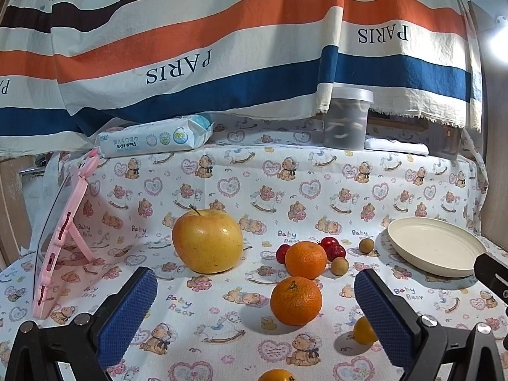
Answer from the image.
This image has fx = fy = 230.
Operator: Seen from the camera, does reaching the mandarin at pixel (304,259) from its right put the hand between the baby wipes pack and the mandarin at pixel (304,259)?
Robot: No
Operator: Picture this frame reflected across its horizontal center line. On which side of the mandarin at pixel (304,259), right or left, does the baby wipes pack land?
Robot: Left
